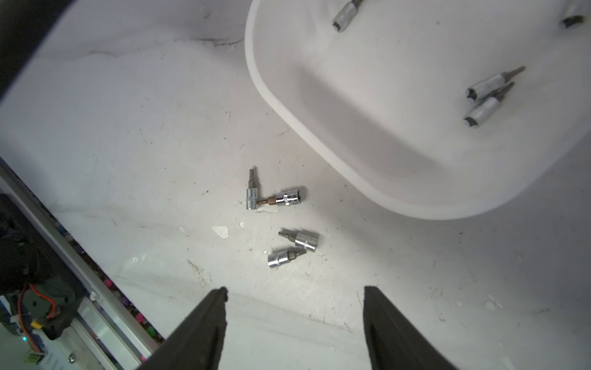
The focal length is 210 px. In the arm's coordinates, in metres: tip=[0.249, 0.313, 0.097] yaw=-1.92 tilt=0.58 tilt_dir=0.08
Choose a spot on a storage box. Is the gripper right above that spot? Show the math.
Storage box: at (335, 122)
Spot straight below the gripper: (318, 251)
Error right in the picture ≈ 0.015 m
Error up in the picture ≈ 0.100 m
Picture right, in the arm's axes = (cos(yaw), sin(yaw)) = (cos(-1.92), sin(-1.92)) = (-0.342, -0.940)
Picture up, in the arm's axes = (-sin(yaw), cos(yaw)) = (0.940, -0.342)
Move = error right · picture right + error up · picture up = 0.015 · (-0.342, -0.940) + 0.100 · (0.940, -0.342) = (0.089, -0.048) m
Goal = tip + move = (0.249, 0.313) + (0.089, -0.048) = (0.338, 0.265) m
Length of the move = √(0.089² + (-0.048)²) = 0.101 m
Lined up (within 0.02 m)? 0.101 ≥ 0.02, so no
